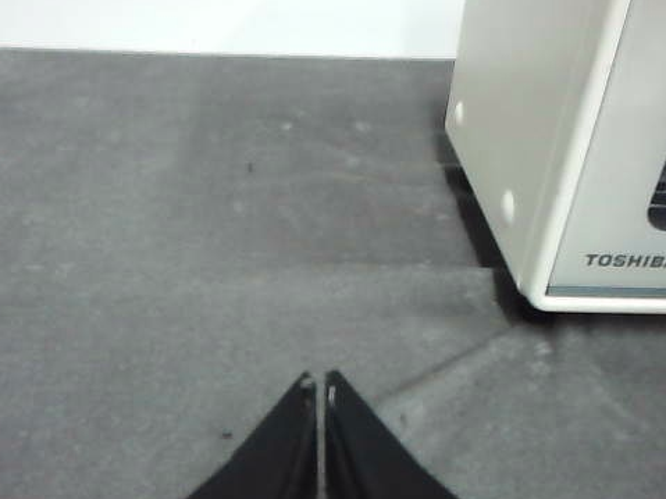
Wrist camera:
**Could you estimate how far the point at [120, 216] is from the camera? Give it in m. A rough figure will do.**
roughly 0.40 metres

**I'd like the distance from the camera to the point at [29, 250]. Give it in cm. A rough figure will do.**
roughly 36 centimetres

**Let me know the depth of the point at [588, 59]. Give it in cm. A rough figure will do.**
roughly 23 centimetres

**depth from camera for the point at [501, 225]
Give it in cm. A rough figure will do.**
roughly 33 centimetres

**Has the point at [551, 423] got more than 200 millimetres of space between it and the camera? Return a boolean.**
true

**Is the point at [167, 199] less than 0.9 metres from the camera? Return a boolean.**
true

